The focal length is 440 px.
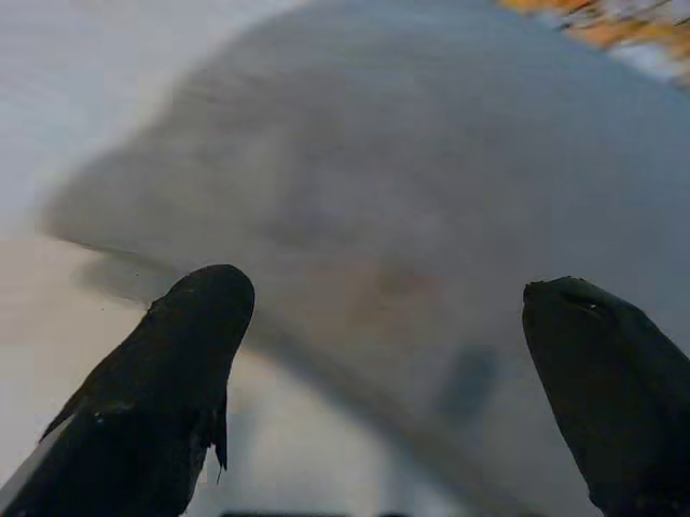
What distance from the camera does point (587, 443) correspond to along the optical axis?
79 mm

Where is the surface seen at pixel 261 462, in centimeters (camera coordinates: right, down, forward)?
(-3.9, 9.0, 19.6)

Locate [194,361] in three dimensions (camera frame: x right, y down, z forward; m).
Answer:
(-0.024, 0.016, 0.070)

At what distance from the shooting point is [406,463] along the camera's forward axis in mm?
206

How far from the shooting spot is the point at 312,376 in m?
0.218

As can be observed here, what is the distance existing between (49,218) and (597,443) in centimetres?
27.1

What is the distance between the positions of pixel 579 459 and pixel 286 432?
0.150m

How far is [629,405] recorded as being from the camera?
0.068 m

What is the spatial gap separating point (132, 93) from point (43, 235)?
0.130 meters

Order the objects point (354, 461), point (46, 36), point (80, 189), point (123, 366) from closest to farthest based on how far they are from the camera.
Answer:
point (123, 366)
point (354, 461)
point (80, 189)
point (46, 36)

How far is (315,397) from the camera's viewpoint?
21.5 centimetres

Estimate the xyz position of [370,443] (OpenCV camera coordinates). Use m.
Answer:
(0.010, 0.087, 0.209)

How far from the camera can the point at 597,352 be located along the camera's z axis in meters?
0.075

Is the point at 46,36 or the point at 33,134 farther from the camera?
the point at 46,36

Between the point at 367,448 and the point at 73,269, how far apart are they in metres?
0.175

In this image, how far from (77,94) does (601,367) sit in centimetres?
35.1

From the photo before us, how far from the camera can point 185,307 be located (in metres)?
0.078

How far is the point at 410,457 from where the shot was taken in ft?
0.679

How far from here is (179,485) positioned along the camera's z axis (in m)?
0.067

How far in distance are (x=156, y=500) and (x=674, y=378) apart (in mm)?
77

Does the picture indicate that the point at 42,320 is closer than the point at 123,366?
No

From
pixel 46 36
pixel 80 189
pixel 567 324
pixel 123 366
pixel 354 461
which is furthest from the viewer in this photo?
pixel 46 36
